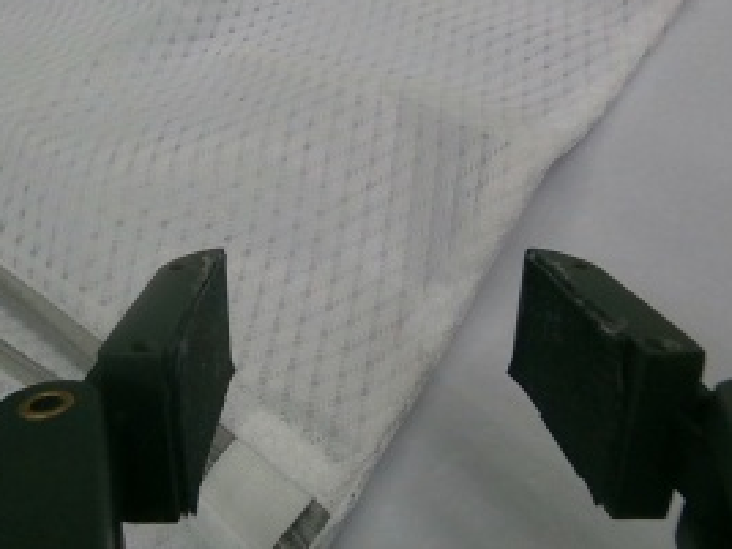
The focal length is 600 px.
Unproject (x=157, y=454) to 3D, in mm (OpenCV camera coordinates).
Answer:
(-25, 22, 71)

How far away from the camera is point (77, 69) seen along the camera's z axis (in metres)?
0.21

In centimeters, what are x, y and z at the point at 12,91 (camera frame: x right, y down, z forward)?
(-12.6, -6.5, 20.5)

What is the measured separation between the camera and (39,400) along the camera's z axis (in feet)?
0.22

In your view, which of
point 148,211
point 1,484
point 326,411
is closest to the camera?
point 1,484

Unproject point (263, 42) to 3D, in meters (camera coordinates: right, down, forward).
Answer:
(-0.037, -0.083, 0.209)

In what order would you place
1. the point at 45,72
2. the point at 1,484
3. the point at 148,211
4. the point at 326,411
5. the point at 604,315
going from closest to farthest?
the point at 1,484 < the point at 604,315 < the point at 326,411 < the point at 148,211 < the point at 45,72

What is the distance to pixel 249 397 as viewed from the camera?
0.477 ft

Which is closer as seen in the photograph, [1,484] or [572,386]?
[1,484]

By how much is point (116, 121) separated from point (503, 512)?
0.538 feet

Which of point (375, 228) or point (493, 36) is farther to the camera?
point (493, 36)

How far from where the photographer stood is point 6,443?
0.06 m

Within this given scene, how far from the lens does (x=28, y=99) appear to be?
0.658 feet

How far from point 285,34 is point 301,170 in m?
0.07

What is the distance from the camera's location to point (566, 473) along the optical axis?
13.6 cm

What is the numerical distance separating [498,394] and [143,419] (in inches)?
3.83

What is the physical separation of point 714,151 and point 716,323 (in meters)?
0.06

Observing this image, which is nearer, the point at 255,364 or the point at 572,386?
the point at 572,386

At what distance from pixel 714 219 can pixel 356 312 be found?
99mm

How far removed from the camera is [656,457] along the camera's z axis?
74mm

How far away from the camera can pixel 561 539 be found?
12.9 centimetres

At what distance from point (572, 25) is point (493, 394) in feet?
0.43

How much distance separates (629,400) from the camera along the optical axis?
0.239 ft
